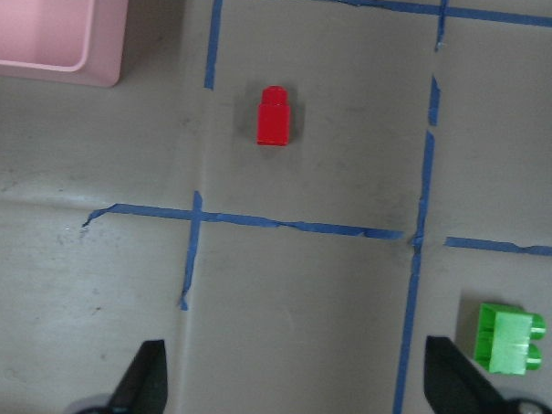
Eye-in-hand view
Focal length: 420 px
1. The red block relative to the end effector axis, up/down, as seen from the wrist camera, in centimetres? Leave out the unit. Positive means down.
-11.1
2. If the hand keeps moving straight where it points, how far until the fingertips are level with the red block, in centimetres? Leave out the unit.
26.9
